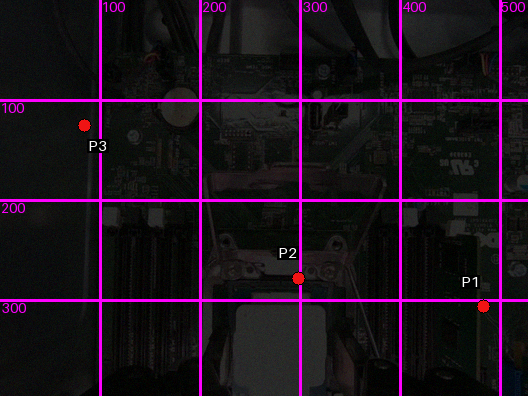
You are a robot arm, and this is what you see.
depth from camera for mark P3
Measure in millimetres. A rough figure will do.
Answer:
Around 154 mm.
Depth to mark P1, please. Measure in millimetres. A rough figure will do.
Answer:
Around 166 mm.
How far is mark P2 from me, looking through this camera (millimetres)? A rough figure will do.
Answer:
Around 159 mm.
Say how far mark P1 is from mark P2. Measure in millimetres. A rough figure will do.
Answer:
Around 98 mm.
